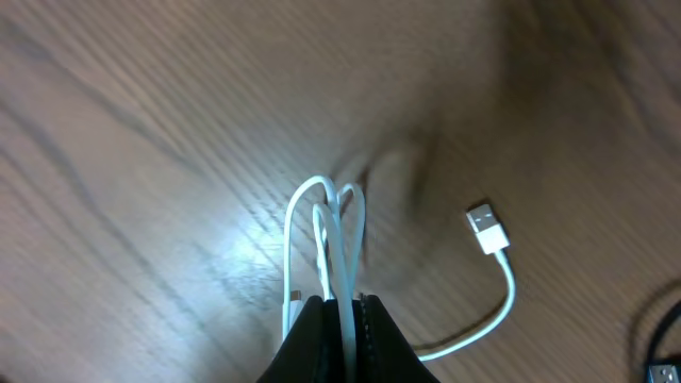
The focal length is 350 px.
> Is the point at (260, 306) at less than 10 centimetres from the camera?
no
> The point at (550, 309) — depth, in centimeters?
19.3 centimetres
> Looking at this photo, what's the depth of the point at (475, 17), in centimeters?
17.8 centimetres
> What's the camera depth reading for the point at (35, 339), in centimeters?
22.2 centimetres
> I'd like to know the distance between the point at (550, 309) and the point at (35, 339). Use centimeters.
32.0 centimetres
